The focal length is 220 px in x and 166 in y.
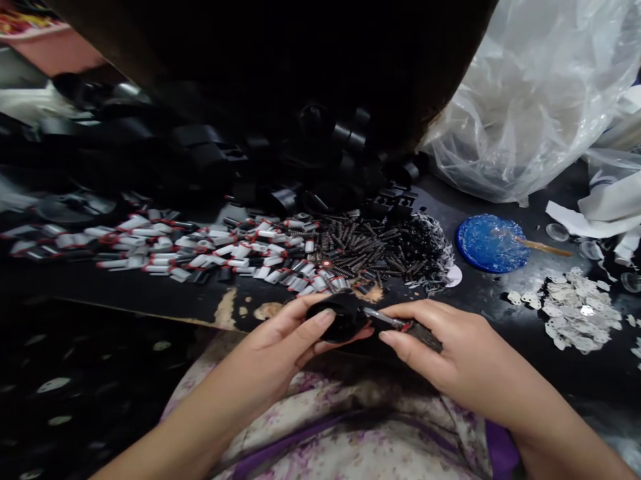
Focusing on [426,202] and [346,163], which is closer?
[346,163]

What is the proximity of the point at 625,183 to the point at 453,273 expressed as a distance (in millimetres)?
400

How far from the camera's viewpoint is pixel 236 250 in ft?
0.91

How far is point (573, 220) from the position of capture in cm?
26.7

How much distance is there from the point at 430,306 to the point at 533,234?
310 millimetres

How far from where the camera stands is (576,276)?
22.2 centimetres

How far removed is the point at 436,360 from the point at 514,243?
0.24 m

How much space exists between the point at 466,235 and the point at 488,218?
5.7 centimetres

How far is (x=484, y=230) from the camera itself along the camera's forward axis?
0.829 ft

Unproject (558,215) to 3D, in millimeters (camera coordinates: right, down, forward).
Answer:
(438, -66, 275)

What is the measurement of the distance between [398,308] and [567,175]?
625 millimetres

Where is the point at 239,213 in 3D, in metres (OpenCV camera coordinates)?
(-0.085, -0.043, 0.313)

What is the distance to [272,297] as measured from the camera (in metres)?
0.27

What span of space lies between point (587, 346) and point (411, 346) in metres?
0.30

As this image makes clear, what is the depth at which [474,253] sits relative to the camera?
254 mm

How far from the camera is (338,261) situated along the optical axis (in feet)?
0.90

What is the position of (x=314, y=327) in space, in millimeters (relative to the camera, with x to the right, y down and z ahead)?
(-3, 95, 190)

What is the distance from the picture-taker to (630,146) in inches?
10.79

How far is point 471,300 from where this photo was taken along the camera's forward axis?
0.771 ft
